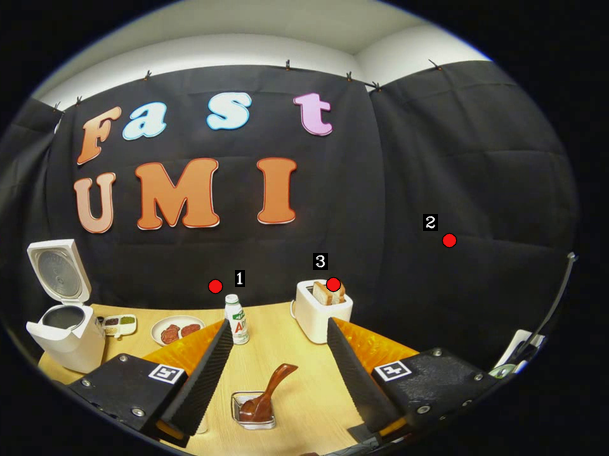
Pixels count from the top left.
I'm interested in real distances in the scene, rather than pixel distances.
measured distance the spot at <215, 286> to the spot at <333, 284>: 517 mm
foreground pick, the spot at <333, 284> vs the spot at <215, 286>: the spot at <333, 284>
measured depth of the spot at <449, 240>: 635 mm
